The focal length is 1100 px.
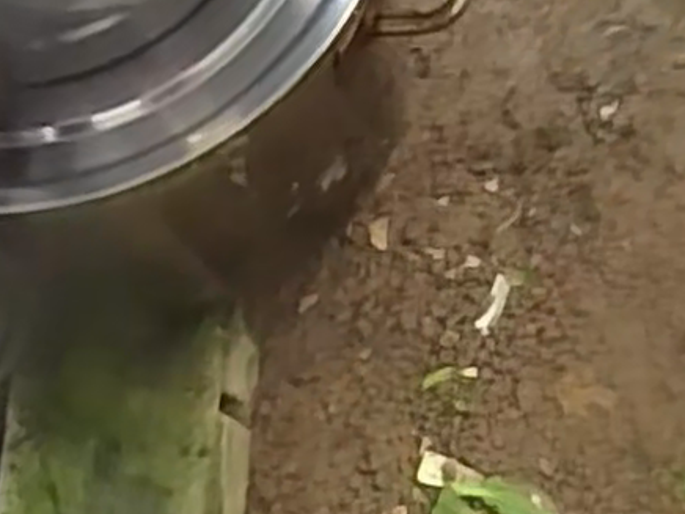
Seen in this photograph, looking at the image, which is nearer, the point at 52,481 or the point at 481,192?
the point at 52,481

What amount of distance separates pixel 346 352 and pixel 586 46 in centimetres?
30.0

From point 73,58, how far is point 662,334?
0.446m

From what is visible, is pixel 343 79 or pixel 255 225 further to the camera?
pixel 343 79

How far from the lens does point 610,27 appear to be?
2.750 feet

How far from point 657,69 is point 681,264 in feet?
0.524

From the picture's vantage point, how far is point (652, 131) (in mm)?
797

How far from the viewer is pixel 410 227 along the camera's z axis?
2.571ft

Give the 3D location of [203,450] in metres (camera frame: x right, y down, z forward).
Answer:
(-0.080, 0.113, 0.649)

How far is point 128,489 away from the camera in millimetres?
652

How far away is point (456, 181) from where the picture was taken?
0.795m

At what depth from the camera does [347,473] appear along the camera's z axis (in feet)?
2.425

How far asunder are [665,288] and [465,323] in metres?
0.144

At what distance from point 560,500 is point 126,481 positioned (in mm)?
289

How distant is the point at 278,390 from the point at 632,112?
333mm

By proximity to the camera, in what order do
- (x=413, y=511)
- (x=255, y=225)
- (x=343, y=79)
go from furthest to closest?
1. (x=343, y=79)
2. (x=413, y=511)
3. (x=255, y=225)

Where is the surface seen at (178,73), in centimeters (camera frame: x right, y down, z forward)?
(-6.8, -7.7, 48.1)

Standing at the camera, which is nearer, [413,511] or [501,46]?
[413,511]

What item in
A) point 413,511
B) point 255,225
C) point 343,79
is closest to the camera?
point 255,225

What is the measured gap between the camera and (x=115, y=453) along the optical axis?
66.0cm

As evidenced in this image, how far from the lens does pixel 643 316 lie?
2.471ft

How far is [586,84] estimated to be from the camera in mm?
819

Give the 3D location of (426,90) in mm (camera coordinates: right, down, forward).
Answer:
(63, -123, 823)
